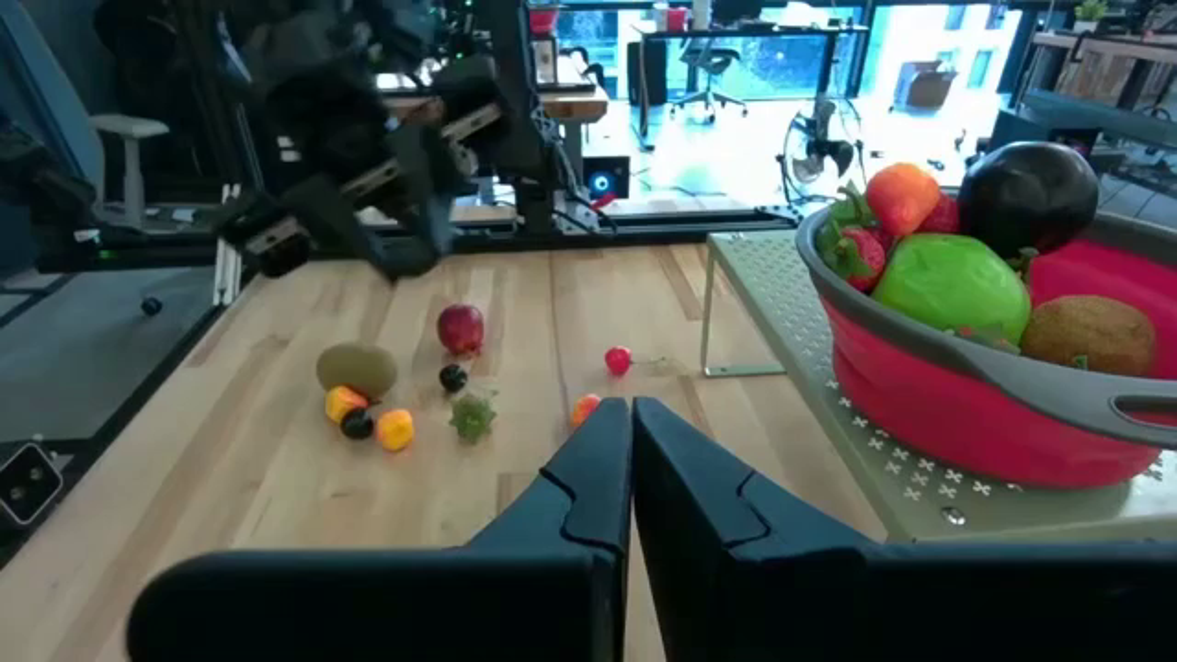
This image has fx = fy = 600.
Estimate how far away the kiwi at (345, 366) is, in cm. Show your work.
Physical span ≈ 6.6 cm
Edges: (319, 360), (394, 378)
Span in pixels = √((394 − 319)² + (378 − 360)²) = 77 px
Depth = focal length × physical span / span in pixels = 600 × 6.6 / 77 = 51.4 cm
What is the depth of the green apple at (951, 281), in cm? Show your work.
Physical span ≈ 6.1 cm
Edges: (894, 256), (1028, 316)
Span in pixels = √((1028 − 894)² + (316 − 256)²) = 147 px
Depth = focal length × physical span / span in pixels = 600 × 6.1 / 147 = 24.9 cm
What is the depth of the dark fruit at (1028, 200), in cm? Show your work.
Physical span ≈ 4.9 cm
Edges: (1028, 142), (1028, 247)
Span in pixels = 247 − 142 = 105 px
Depth = focal length × physical span / span in pixels = 600 × 4.9 / 105 = 28.0 cm
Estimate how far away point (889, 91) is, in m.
3.536
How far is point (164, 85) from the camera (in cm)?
70.4
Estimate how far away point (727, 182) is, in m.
3.153
